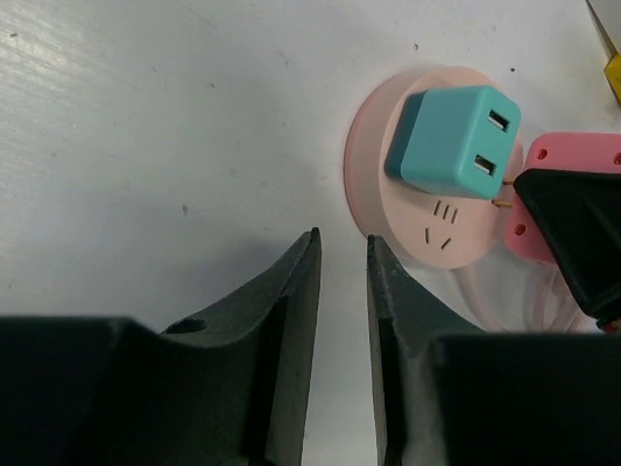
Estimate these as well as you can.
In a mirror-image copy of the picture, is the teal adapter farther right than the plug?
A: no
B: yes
B
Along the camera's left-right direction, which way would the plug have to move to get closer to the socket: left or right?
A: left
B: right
A
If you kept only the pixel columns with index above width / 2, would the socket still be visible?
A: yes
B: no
A
